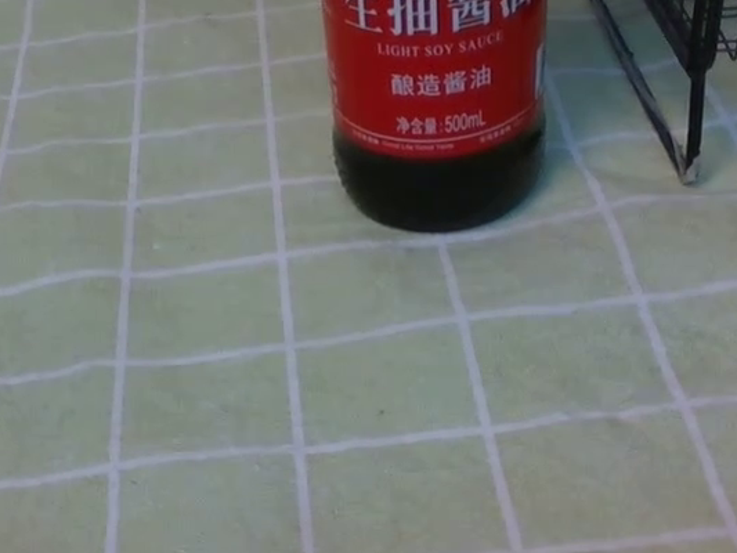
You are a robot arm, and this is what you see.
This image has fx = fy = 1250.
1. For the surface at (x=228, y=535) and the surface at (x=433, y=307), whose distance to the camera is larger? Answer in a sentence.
The more distant is the surface at (x=433, y=307).
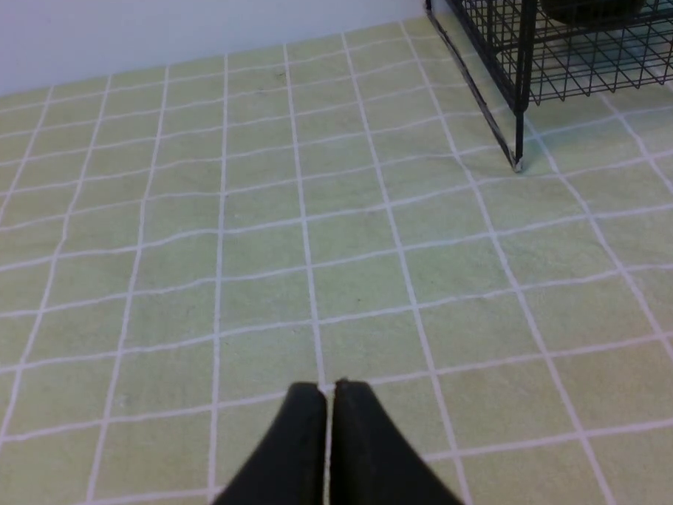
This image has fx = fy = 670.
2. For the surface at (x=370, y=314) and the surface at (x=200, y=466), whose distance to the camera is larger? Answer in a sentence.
The more distant is the surface at (x=370, y=314).
